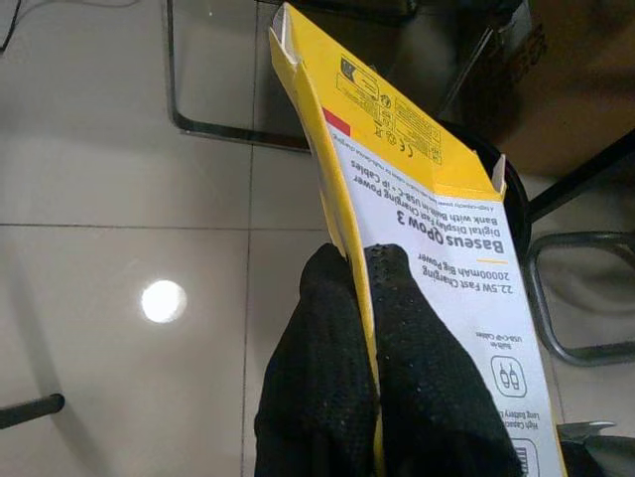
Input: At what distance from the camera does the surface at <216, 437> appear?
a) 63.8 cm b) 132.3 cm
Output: a
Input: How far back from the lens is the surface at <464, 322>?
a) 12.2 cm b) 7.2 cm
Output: a
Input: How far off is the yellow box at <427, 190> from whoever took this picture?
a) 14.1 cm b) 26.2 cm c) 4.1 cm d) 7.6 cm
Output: a
